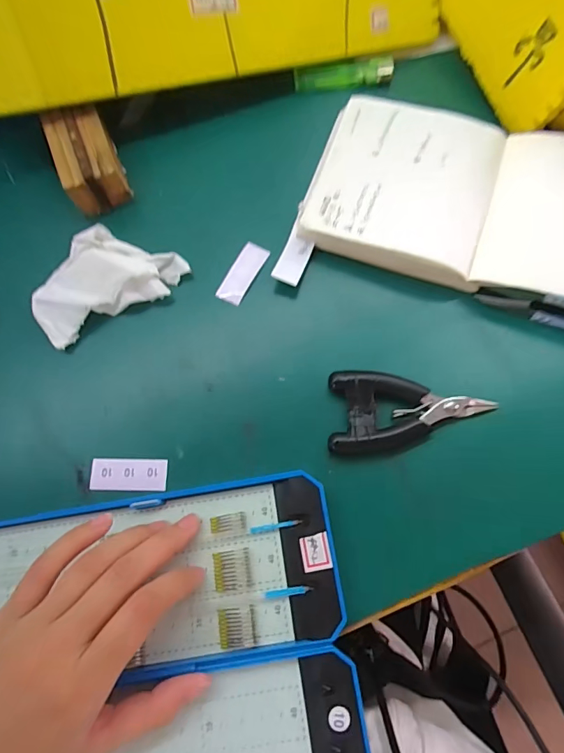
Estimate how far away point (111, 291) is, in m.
0.28
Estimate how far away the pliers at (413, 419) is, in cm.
25.7
